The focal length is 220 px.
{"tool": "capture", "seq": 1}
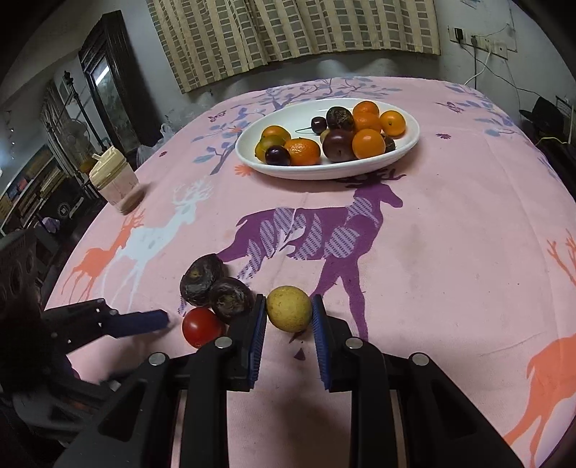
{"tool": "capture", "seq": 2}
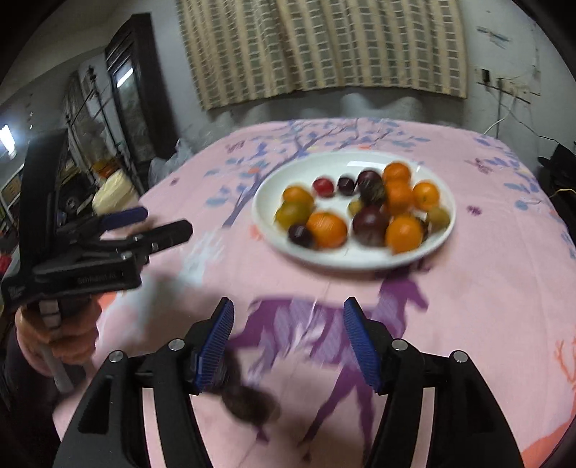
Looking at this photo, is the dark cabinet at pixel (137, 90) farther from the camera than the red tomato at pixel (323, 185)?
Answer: Yes
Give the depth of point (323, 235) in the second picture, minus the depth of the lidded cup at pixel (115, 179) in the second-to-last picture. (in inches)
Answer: -3.0 inches
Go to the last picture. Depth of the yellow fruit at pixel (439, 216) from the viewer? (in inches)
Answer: Around 7.2 inches
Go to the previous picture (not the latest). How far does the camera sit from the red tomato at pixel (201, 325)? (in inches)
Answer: Around 5.5 inches
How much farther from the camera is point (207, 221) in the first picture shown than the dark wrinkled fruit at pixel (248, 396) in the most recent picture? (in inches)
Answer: 4.7 inches
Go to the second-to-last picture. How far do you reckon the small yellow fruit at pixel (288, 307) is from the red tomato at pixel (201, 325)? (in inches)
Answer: Around 2.8 inches
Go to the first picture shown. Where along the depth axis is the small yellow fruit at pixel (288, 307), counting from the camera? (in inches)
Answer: Around 4.4 inches
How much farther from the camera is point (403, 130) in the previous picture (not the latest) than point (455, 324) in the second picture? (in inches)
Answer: 3.8 inches
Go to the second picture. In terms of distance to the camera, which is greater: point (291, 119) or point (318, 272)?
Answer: Point (291, 119)
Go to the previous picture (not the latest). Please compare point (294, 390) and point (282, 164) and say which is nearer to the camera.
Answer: Point (294, 390)
